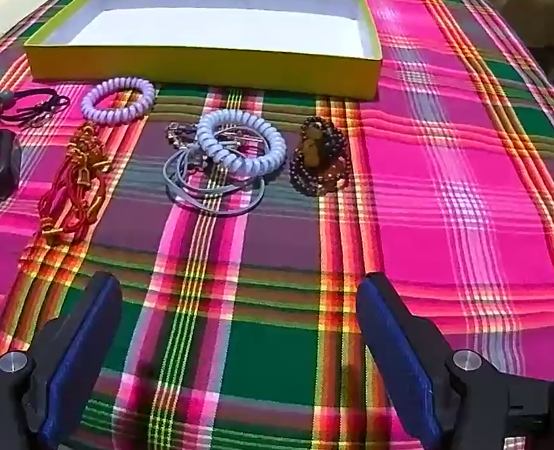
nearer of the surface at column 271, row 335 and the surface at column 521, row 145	the surface at column 271, row 335
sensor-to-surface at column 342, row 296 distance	0.18 metres
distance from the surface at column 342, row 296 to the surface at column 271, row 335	0.04 metres
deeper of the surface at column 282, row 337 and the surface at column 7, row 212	the surface at column 7, row 212
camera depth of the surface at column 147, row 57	0.26 metres
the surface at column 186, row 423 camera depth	0.14 metres
